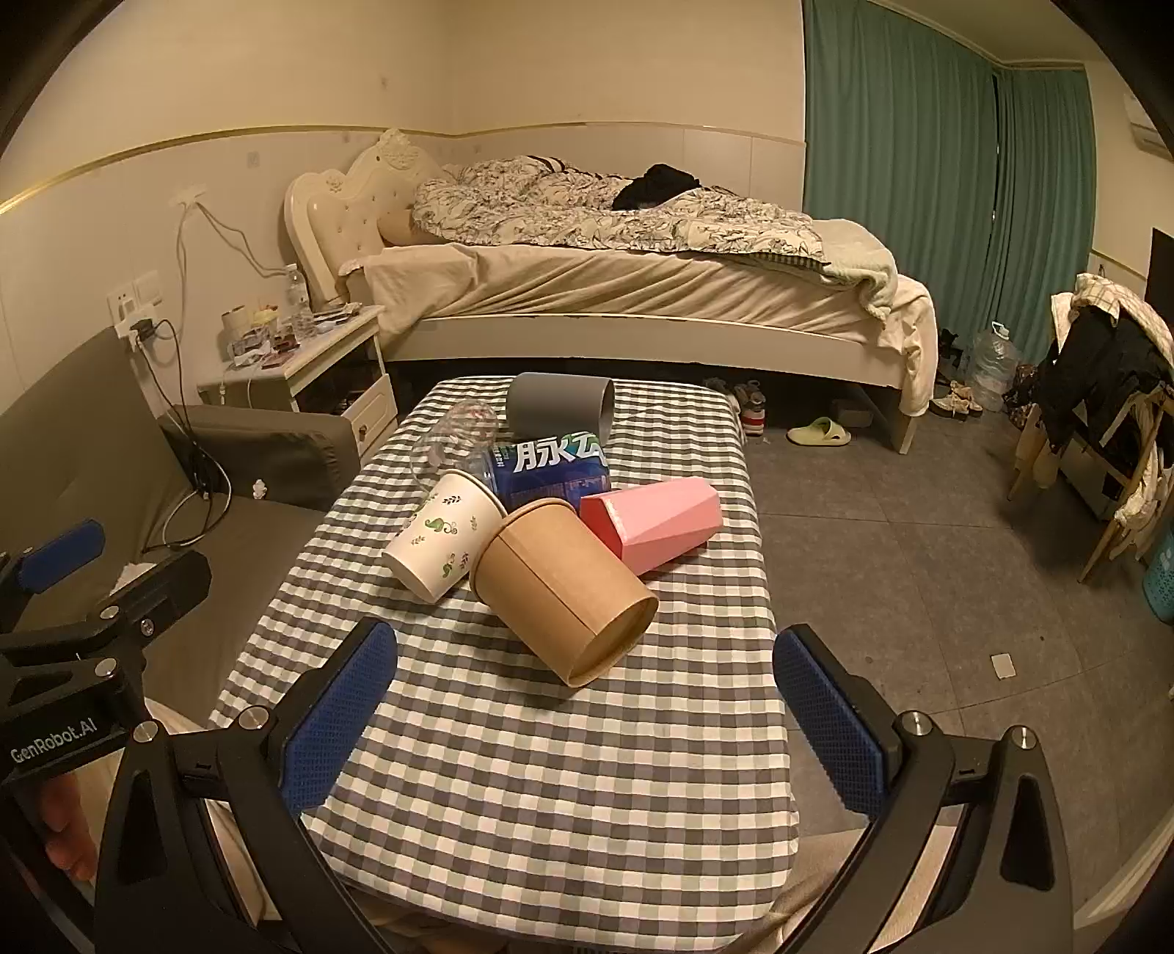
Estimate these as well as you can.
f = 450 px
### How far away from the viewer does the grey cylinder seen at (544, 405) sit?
43.7cm.

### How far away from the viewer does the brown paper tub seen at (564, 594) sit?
23.6cm.

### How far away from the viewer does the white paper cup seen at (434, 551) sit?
29.3cm.

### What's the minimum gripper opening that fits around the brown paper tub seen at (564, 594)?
7.3cm.

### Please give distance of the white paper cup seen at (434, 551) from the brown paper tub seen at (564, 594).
10.9cm.

